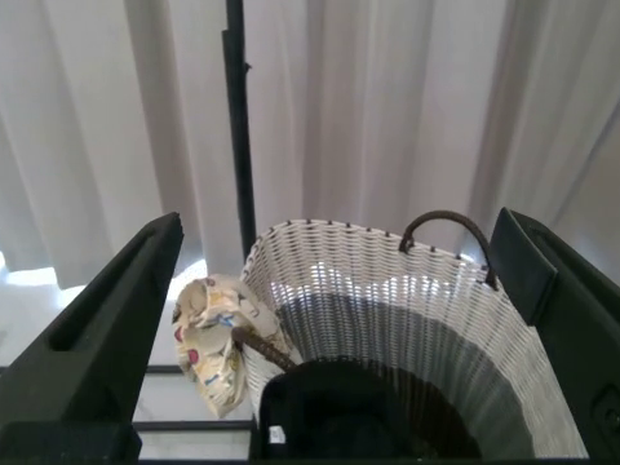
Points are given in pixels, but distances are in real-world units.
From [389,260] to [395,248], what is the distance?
1.00 inches

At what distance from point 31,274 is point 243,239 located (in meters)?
0.83

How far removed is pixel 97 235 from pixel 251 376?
787 mm

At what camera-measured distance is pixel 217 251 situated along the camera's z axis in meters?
1.13

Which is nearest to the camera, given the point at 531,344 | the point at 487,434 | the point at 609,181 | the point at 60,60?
the point at 531,344

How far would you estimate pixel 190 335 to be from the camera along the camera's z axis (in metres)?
0.46

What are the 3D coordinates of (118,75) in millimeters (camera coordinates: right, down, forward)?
(-413, -337, 883)

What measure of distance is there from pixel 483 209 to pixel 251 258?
2.454ft

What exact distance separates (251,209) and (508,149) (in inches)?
28.91

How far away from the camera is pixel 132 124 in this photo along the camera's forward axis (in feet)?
3.10

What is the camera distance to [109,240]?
3.589 feet

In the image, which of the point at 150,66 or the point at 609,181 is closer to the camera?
the point at 150,66

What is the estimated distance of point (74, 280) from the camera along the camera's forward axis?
1139mm

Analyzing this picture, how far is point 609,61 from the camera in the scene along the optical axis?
946mm

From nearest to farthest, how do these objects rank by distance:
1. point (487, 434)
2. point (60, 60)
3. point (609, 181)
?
point (487, 434) < point (60, 60) < point (609, 181)

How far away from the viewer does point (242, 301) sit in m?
0.45

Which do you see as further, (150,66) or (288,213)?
(288,213)

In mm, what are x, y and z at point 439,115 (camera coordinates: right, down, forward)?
(291, -263, 940)

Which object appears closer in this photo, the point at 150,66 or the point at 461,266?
the point at 461,266

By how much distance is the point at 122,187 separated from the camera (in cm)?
102.3

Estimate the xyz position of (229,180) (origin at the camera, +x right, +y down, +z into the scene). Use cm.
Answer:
(-20.0, -12.8, 102.3)

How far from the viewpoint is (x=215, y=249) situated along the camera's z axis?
1.12 metres

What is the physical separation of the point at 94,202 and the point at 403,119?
2.550 feet
